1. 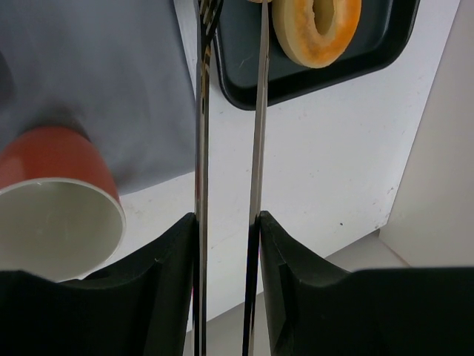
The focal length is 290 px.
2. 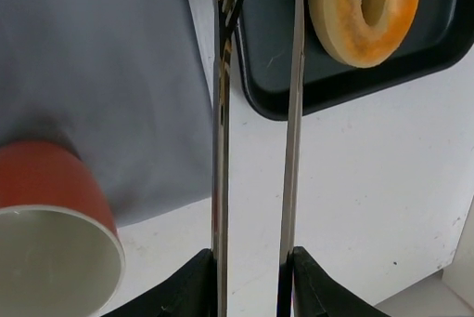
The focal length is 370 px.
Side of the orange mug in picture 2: left.
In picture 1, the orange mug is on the left.
